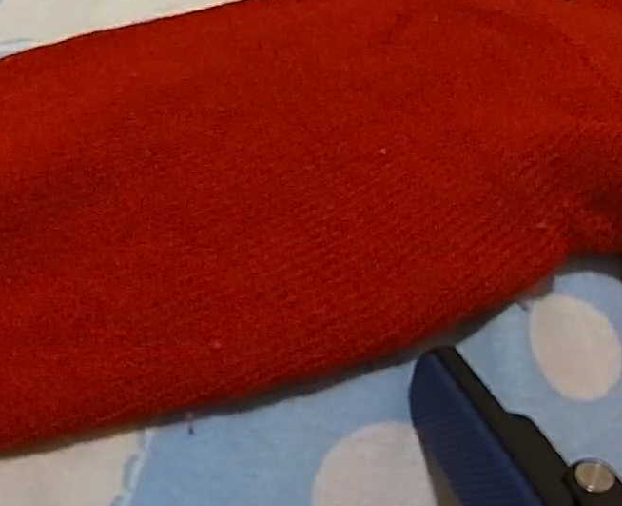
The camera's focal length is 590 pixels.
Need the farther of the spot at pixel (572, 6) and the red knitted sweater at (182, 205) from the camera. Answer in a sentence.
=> It's the spot at pixel (572, 6).
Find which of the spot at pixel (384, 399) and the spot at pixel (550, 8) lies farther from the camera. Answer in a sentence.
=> That's the spot at pixel (550, 8).
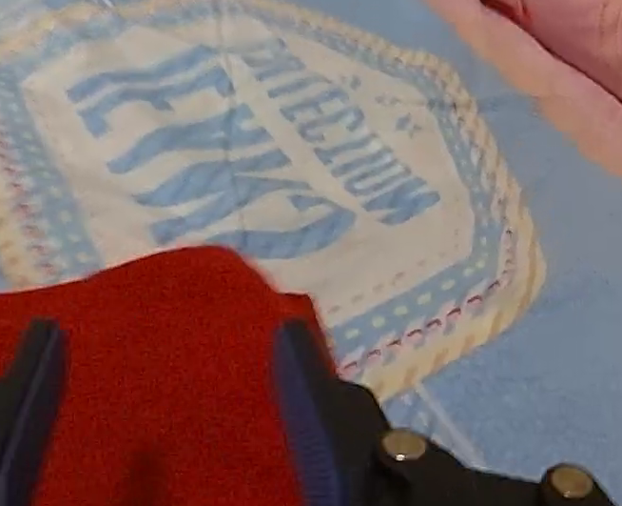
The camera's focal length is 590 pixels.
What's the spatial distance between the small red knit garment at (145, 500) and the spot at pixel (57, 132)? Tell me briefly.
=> Best guess: 204 millimetres.
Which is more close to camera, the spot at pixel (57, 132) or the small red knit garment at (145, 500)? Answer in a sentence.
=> The small red knit garment at (145, 500) is in front.
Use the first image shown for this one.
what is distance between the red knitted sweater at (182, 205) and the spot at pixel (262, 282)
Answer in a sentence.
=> That's roughly 27 millimetres.
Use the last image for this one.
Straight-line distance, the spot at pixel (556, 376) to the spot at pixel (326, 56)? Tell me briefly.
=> Roughly 256 millimetres in a straight line.
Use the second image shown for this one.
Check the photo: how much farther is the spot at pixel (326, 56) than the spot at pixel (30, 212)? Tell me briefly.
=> 143 millimetres, approximately.
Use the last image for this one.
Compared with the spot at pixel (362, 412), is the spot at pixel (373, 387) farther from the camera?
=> yes
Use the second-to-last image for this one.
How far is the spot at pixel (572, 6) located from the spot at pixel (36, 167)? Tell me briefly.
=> Around 248 millimetres.
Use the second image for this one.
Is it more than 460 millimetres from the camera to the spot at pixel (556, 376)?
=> no
